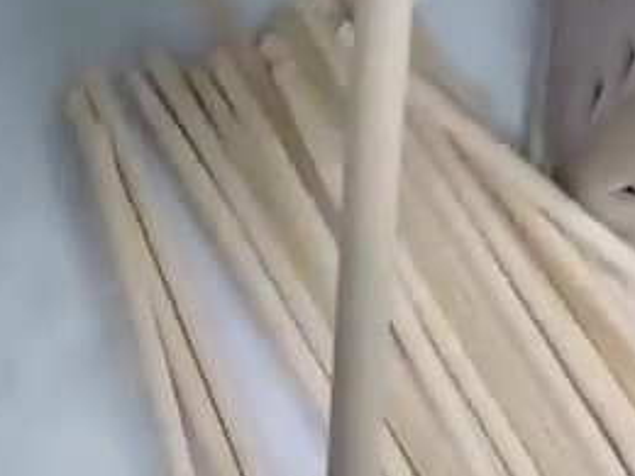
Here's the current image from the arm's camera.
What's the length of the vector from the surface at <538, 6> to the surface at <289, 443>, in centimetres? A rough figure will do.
11 cm
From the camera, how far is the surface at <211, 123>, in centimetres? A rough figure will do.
24 cm
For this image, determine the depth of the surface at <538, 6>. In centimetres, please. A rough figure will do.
25 cm
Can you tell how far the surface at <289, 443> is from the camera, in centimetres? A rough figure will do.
23 cm
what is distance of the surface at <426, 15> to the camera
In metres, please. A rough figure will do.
0.25 m
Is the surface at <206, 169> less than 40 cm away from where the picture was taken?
yes
